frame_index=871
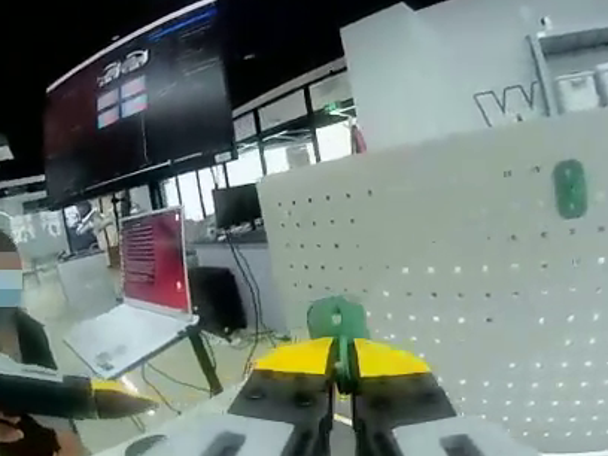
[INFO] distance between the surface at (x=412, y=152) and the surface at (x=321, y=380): 8.8 inches
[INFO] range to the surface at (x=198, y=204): 222.4 inches
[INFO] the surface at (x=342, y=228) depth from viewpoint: 12.9 inches
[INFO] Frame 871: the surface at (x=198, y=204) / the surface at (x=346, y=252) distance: 224.4 inches
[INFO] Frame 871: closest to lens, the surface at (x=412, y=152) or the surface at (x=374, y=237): the surface at (x=412, y=152)
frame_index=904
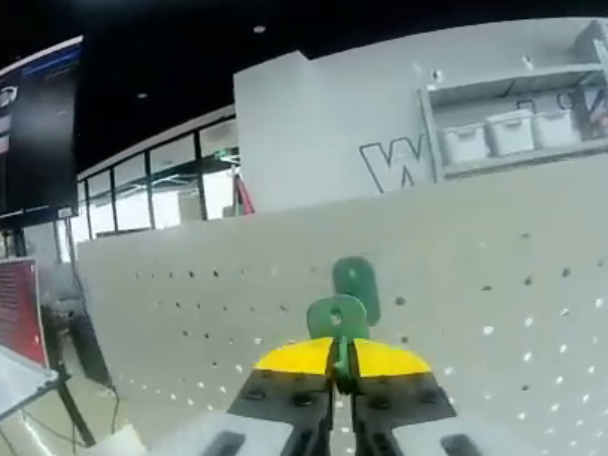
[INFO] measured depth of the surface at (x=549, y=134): 60.1 inches
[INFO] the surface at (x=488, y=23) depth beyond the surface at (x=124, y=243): 70.4 inches
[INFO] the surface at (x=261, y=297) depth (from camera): 8.3 inches
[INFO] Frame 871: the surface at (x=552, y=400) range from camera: 8.0 inches
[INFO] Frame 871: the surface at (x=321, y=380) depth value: 3.1 inches
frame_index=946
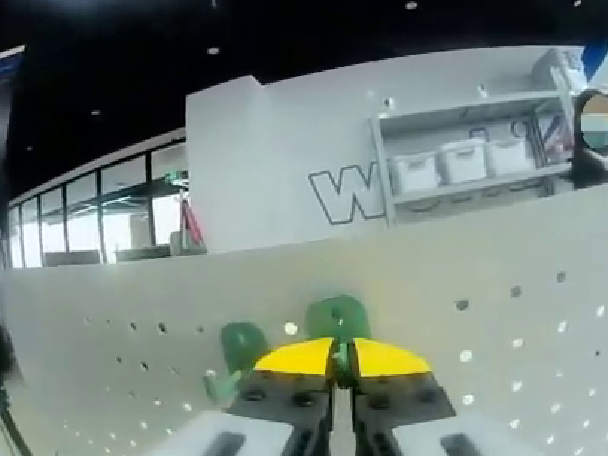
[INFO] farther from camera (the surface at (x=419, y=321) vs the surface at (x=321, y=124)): the surface at (x=321, y=124)
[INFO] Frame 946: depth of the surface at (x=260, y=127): 105.1 inches
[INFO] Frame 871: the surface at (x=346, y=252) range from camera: 13.0 inches
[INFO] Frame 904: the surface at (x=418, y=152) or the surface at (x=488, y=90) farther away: the surface at (x=418, y=152)
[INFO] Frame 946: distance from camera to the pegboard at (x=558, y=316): 4.3 inches
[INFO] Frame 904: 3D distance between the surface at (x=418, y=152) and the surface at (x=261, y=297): 100.3 inches
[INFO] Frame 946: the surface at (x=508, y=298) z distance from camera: 4.5 inches
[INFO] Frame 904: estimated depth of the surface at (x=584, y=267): 5.1 inches
